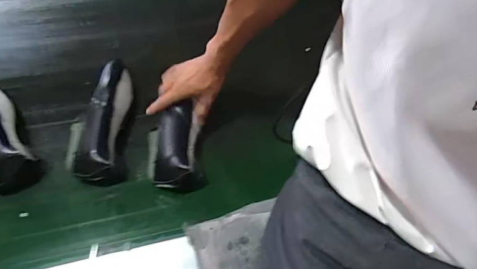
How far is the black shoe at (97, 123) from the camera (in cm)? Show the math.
Opposite edges: (109, 61), (96, 185)
Actual size across the line of sight ≈ 24.7 cm
Apparent size = √((109 − 96)² + (185 − 61)²) = 125 px
Focal length ≈ 350 px
Distance = focal length × actual size ÷ apparent size = 350 × 24.7 ÷ 125 = 69.2 cm
